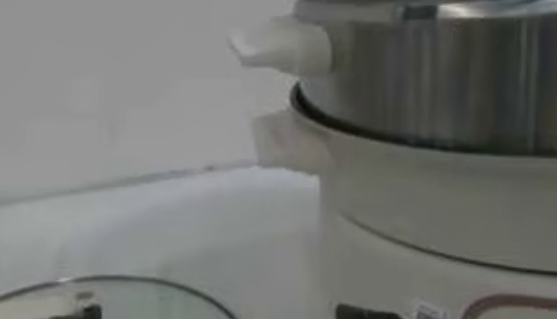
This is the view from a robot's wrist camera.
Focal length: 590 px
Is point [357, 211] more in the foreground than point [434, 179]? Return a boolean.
false

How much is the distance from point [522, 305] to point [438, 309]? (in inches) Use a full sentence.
The Euclidean distance from point [522, 305] to point [438, 309] measures 1.5 in.

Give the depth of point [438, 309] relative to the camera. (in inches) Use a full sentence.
The estimated depth of point [438, 309] from the camera is 12.0 in.

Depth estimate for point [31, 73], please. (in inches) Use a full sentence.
From where the picture was taken, point [31, 73] is about 24.3 in away.

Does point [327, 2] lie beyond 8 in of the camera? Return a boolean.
true

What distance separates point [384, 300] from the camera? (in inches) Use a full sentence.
Point [384, 300] sits 13.0 in from the camera.

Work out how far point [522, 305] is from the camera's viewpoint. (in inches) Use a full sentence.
By my estimate, point [522, 305] is 11.1 in from the camera.

